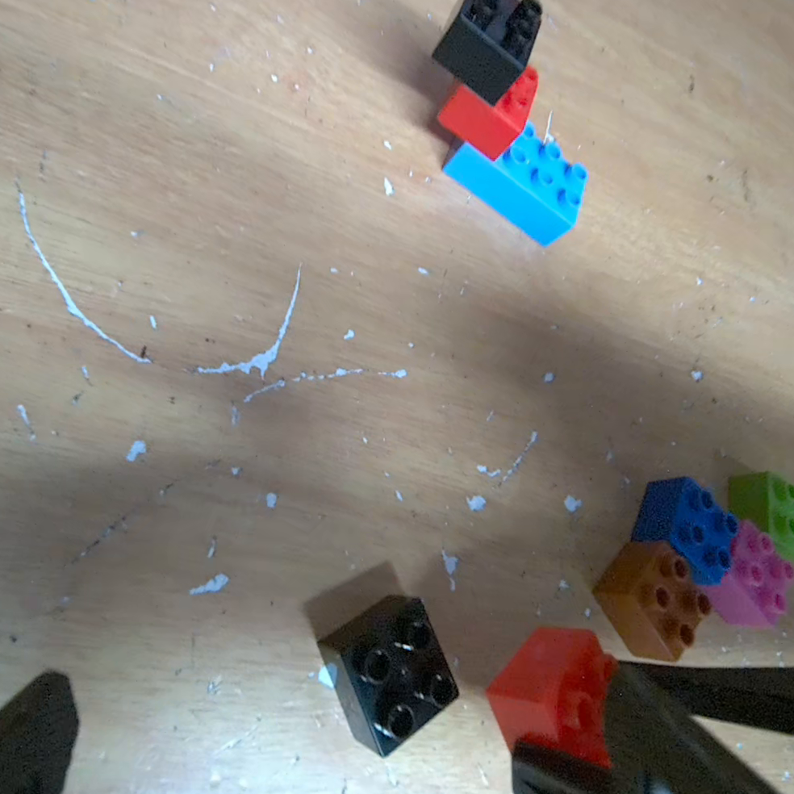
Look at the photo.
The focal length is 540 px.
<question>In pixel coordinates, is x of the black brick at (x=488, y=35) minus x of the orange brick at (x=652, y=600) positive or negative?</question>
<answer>negative</answer>
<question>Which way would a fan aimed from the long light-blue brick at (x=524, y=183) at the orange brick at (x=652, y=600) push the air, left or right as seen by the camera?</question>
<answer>right</answer>
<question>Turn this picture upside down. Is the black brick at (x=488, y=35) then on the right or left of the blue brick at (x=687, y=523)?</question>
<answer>right</answer>
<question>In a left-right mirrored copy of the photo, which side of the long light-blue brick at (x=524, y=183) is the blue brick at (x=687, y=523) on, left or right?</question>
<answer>left</answer>
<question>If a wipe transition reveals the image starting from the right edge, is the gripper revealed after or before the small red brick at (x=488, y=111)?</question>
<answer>after</answer>
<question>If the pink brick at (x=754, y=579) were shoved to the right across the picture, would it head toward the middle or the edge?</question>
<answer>the edge</answer>
